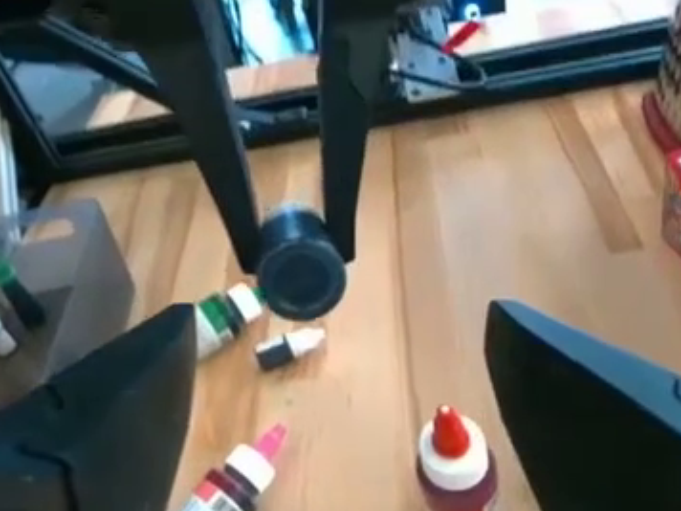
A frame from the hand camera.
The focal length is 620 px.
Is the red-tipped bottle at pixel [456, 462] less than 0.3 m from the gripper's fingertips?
Yes.
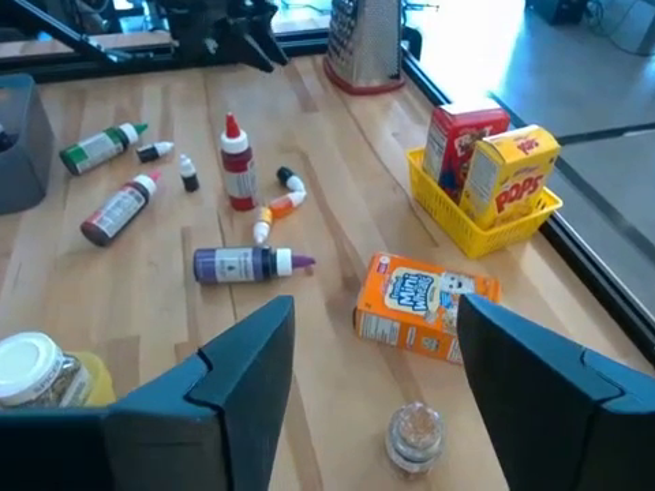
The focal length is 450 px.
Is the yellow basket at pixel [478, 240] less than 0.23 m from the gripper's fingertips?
No.
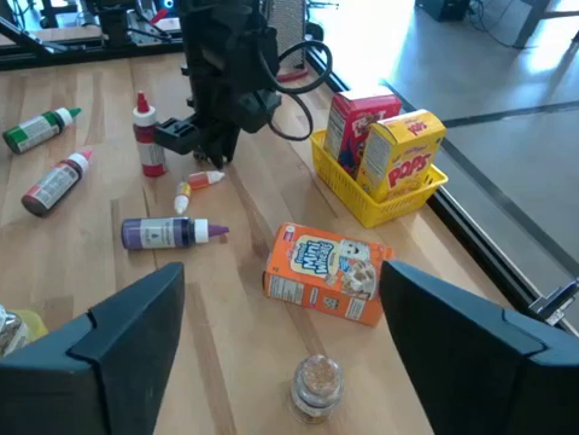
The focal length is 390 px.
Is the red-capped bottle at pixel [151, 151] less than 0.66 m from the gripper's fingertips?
Yes.
